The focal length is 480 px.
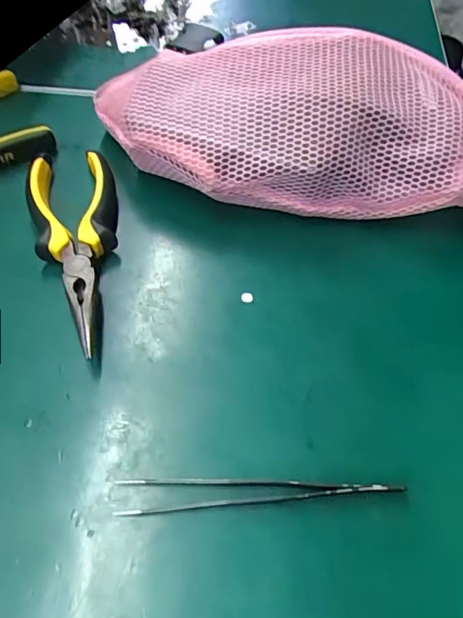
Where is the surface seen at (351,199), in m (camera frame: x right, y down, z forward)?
(0.075, -0.068, 0.300)

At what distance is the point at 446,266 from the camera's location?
306mm

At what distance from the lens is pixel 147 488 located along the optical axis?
0.228 m

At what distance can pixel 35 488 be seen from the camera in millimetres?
225

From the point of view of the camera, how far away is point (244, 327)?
0.276m

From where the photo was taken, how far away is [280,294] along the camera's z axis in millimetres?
291

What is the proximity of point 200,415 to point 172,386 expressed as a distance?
22 mm

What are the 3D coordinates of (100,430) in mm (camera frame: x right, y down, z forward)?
(-66, 61, 242)

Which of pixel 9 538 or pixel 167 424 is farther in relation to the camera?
pixel 167 424

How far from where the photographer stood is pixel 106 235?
28.7cm

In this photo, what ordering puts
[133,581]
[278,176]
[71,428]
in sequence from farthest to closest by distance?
1. [278,176]
2. [71,428]
3. [133,581]

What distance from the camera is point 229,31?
434 millimetres

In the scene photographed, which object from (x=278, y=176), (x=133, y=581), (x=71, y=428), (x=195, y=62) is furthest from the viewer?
(x=195, y=62)

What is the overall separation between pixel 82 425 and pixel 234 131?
0.185 meters

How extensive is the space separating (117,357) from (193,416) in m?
0.054

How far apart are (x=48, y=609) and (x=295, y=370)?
158 millimetres

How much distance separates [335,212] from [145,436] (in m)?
0.180

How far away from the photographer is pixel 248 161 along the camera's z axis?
0.283 m

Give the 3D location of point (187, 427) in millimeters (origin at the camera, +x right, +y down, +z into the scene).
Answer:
(-23, 60, 246)

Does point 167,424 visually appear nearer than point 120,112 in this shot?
Yes

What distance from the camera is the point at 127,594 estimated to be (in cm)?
20.5

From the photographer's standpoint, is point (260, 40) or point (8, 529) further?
point (260, 40)

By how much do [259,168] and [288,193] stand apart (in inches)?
1.00
